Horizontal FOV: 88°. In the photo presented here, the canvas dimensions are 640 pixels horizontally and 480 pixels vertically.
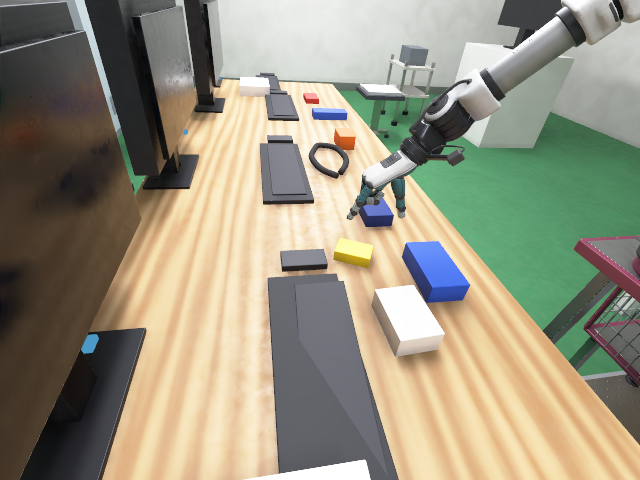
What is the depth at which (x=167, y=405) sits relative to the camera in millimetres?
516

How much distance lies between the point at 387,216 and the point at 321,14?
5210mm

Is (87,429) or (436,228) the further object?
(436,228)

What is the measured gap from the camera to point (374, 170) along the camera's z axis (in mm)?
669

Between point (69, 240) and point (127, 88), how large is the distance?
0.480 meters

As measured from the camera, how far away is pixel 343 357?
586mm

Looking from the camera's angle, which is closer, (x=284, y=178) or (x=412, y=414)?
(x=412, y=414)

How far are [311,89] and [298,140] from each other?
3.299 feet

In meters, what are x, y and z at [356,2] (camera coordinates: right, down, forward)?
(0.547, -3.560, 4.938)

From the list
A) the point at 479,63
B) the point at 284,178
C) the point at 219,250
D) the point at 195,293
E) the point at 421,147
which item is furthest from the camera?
the point at 479,63

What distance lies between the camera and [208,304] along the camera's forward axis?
68.5 cm

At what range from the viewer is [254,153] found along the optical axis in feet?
4.363

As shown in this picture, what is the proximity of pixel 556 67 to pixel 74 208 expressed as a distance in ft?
14.426

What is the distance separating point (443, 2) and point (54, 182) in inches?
251.25

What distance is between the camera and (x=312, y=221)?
96.3 centimetres

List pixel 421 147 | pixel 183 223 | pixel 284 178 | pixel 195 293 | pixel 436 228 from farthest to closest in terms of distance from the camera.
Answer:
pixel 284 178
pixel 436 228
pixel 183 223
pixel 195 293
pixel 421 147

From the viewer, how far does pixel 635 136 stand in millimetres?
4263

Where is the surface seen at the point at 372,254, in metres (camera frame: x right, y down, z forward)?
(0.137, 0.038, 0.859)

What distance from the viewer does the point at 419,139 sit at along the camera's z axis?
2.041 feet

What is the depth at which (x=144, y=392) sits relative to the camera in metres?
0.530

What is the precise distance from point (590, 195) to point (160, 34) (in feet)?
11.776

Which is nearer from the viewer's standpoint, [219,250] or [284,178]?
[219,250]

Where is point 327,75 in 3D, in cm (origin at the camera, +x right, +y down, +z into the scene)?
(12.5, -273.6, 547.9)
